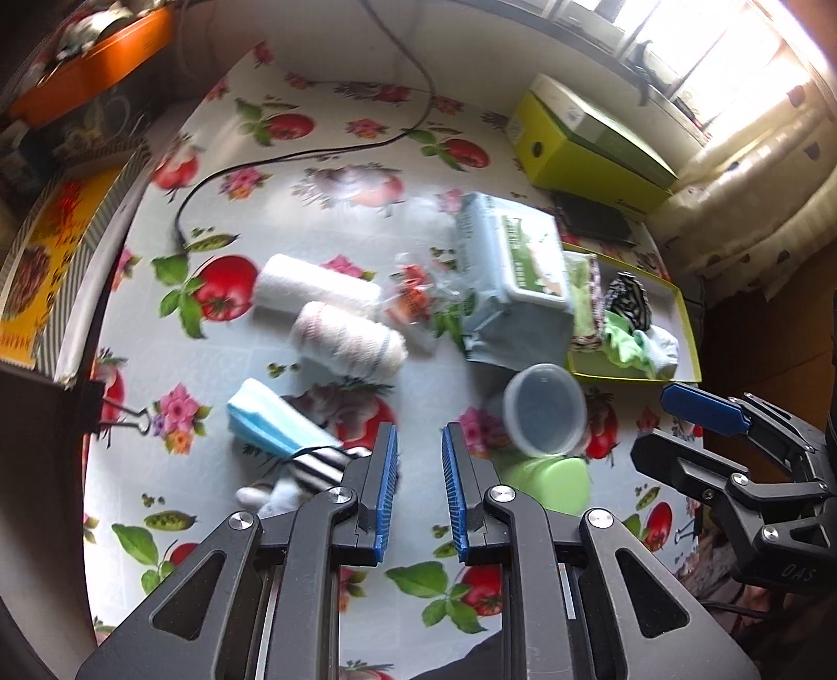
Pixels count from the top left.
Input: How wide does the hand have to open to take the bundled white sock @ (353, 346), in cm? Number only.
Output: 4.3
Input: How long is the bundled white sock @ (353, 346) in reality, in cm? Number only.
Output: 8.2
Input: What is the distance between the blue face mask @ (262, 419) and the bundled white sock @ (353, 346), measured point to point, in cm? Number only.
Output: 7.8
